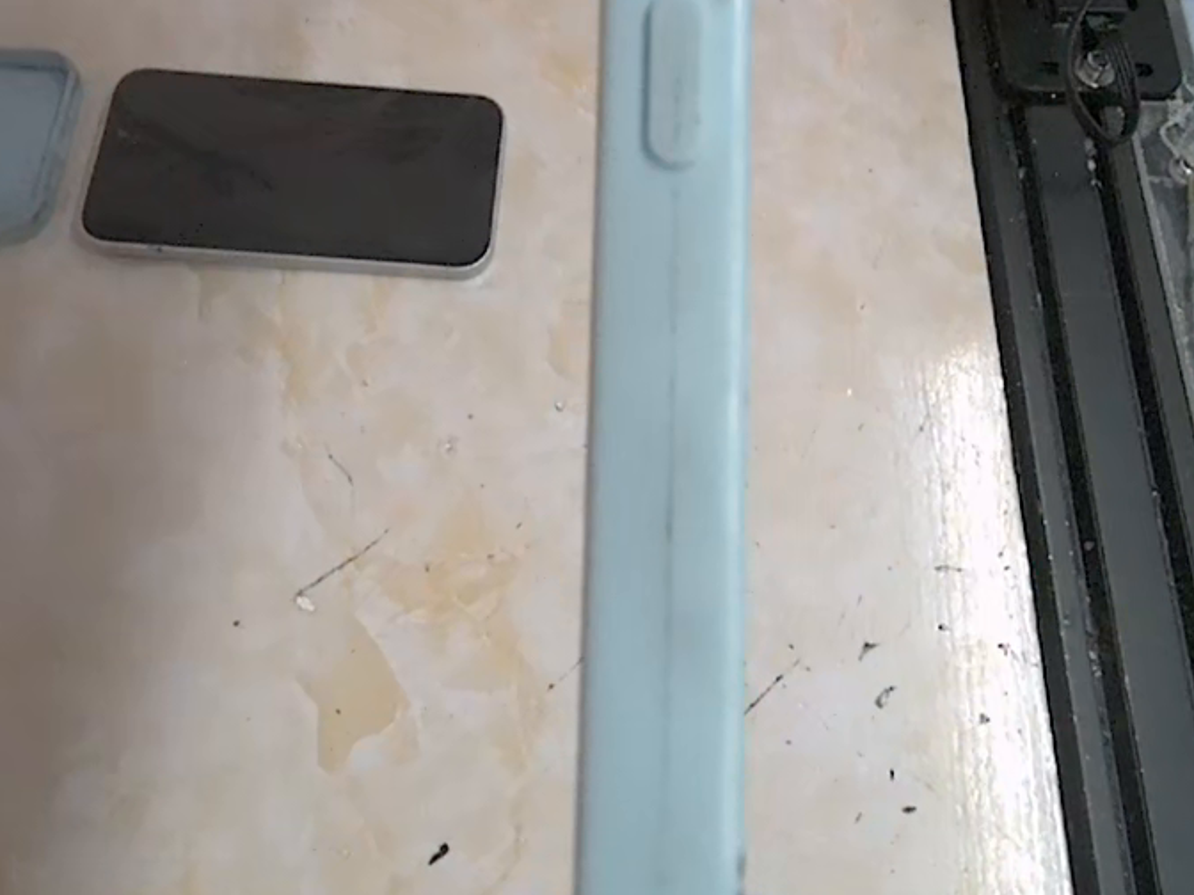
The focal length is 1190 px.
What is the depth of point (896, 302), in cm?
43.0
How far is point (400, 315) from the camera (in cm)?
42.3
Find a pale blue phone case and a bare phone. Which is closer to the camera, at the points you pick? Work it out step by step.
Pale blue phone case: pixel (672, 403), depth: about 7.7 cm
Bare phone: pixel (288, 189), depth: about 43.4 cm
Depths: 7.7 < 43.4
Closer: pale blue phone case
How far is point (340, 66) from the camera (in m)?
0.467
